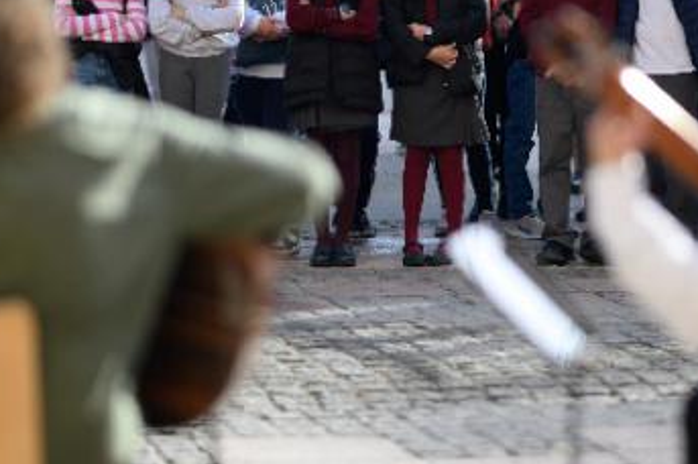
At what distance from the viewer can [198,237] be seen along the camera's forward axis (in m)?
5.15

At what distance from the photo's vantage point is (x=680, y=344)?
34.6ft

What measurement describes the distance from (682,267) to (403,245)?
8.20 metres

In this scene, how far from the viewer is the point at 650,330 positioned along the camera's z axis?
1087 centimetres

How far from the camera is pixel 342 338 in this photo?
10.9 meters

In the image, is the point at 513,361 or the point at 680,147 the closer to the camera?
the point at 680,147

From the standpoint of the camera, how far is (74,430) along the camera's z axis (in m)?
5.03

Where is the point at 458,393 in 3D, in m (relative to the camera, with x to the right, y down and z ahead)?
(0.35, 0.51, 9.68)

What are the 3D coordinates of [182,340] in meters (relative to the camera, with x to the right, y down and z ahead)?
(-0.29, 0.19, 5.22)

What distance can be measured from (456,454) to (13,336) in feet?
12.8

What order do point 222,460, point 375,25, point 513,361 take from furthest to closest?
point 375,25 → point 513,361 → point 222,460

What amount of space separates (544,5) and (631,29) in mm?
401

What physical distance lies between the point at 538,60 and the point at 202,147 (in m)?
7.56

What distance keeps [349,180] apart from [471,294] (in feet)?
3.78

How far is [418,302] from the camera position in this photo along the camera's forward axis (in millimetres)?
11776

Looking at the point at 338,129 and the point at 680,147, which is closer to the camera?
the point at 680,147

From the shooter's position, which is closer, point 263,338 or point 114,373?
point 114,373

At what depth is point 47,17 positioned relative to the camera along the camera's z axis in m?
5.02

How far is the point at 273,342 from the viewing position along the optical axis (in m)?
10.8

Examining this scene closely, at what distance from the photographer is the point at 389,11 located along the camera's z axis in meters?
12.7

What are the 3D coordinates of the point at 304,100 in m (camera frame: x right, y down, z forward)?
(-0.19, -0.55, 12.69)

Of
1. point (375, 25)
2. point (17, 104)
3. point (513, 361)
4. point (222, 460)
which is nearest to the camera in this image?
point (17, 104)

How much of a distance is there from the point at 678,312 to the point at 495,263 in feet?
2.28
